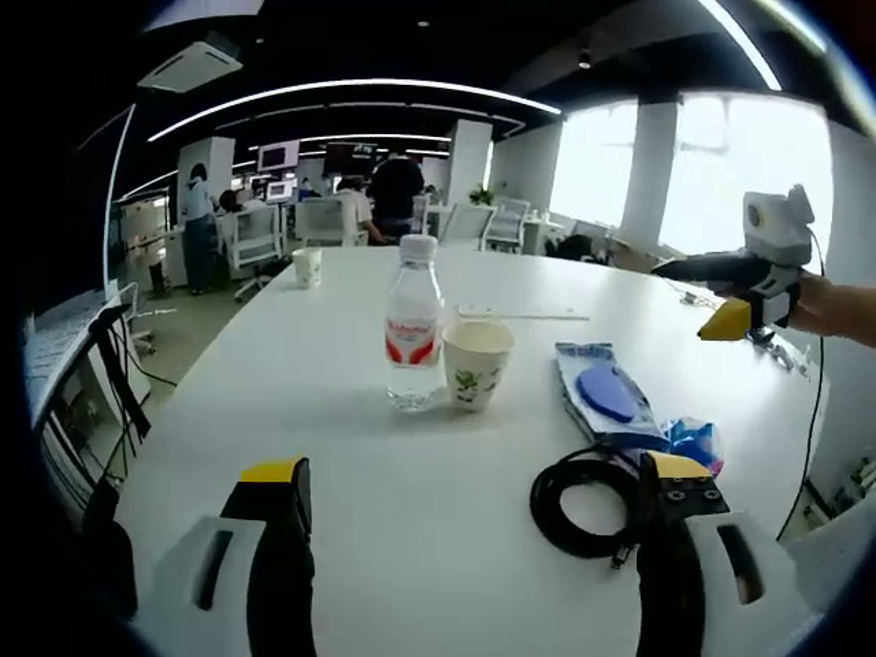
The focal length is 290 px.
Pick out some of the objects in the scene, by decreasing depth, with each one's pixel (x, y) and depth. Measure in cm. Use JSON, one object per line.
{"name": "green potted plant", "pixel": [481, 195], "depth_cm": 332.3}
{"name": "white office chair", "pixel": [505, 230], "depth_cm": 320.4}
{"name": "white office chair", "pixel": [420, 203], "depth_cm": 262.8}
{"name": "computer monitor", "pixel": [344, 159], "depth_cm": 252.2}
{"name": "computer monitor", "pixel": [281, 190], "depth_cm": 245.7}
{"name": "white office chair", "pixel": [319, 222], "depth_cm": 220.8}
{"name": "computer monitor", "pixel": [279, 155], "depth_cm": 220.8}
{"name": "white office chair", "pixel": [467, 223], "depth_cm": 211.8}
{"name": "white office chair", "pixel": [256, 242], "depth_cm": 202.0}
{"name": "white paper cup", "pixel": [307, 262], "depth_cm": 54.8}
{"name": "blue oval object", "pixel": [600, 386], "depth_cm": 35.1}
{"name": "white paper cup", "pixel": [477, 353], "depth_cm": 27.0}
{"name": "blue white plastic packet", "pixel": [642, 431], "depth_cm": 25.9}
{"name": "clear plastic water bottle", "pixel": [412, 329], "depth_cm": 25.0}
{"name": "coiled black cable", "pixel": [609, 466], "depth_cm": 23.9}

